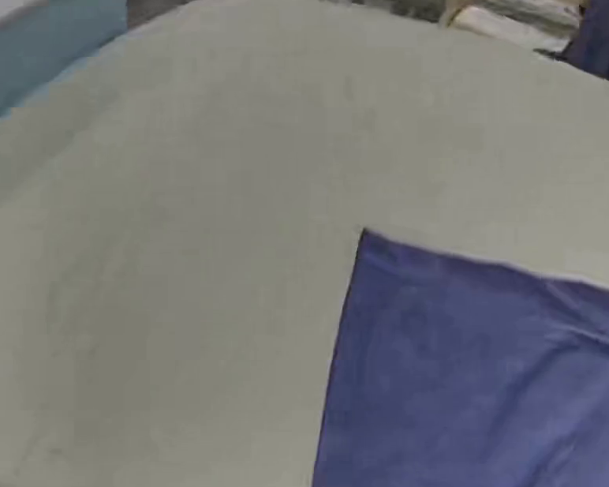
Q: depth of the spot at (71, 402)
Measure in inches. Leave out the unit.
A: 10.8
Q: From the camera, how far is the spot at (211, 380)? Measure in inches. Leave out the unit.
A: 11.4
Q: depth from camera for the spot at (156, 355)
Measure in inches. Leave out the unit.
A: 11.9
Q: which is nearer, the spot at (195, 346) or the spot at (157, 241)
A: spot at (195, 346)
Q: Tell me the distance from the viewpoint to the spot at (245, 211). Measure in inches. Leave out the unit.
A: 16.2
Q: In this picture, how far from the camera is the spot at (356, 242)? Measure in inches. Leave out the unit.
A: 15.3
